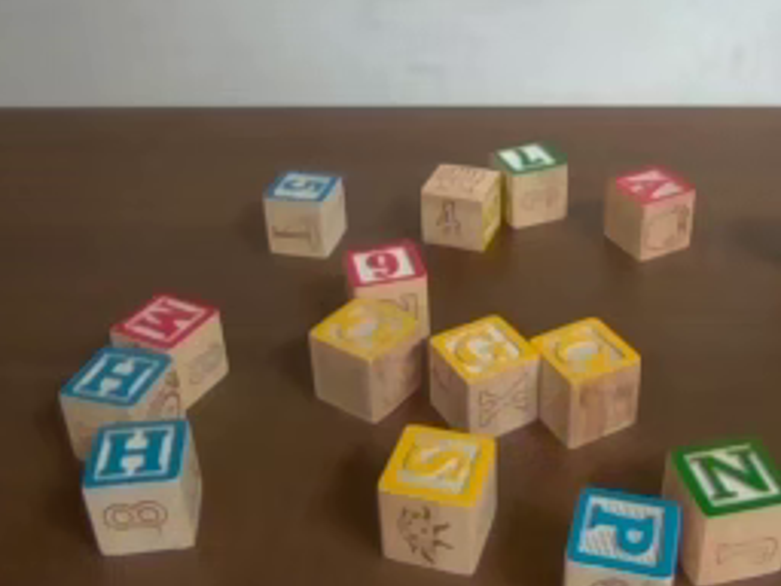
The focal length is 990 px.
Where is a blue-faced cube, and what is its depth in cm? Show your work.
Pixel: (141, 465)
Edges: (135, 426), (148, 550)
Span in pixels = √((148 − 135)² + (550 − 426)²) = 125 px
True span ≈ 3.9 cm
Distance from the camera = focal length × true span ÷ span in pixels = 990 × 3.9 ÷ 125 = 30.9 cm
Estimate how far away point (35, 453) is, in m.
0.358
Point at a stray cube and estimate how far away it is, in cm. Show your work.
Pixel: (623, 553)
Edges: (569, 559), (672, 574)
Span in pixels = √((672 − 569)² + (574 − 559)²) = 104 px
True span ≈ 2.8 cm
Distance from the camera = focal length × true span ÷ span in pixels = 990 × 2.8 ÷ 104 = 26.7 cm
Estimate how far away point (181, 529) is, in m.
0.314
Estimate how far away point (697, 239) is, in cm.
48.4
